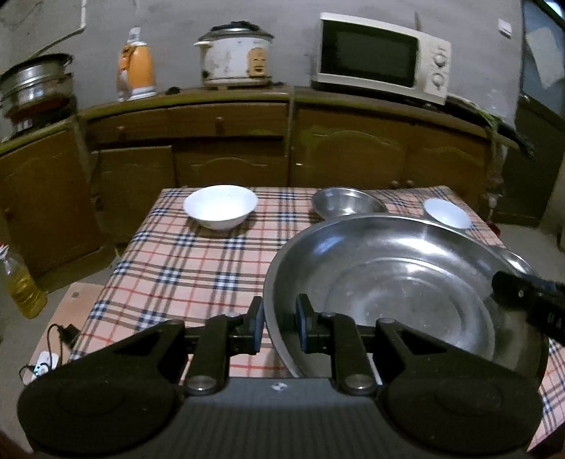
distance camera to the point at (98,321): 31.6 cm
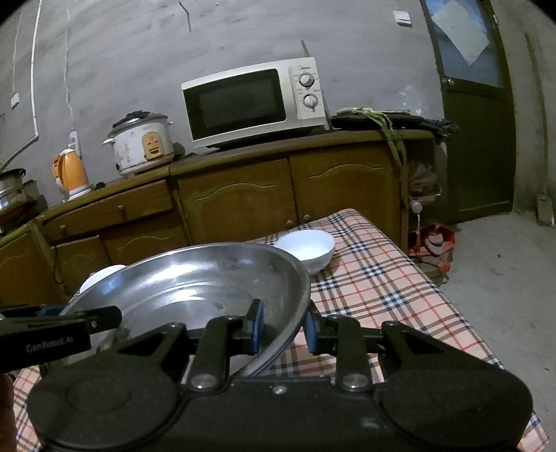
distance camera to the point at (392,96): 111.2 cm
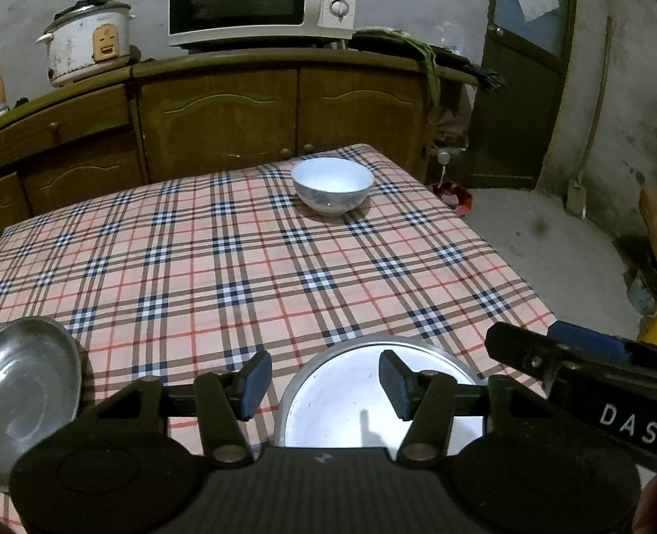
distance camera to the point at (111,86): 51.4 cm
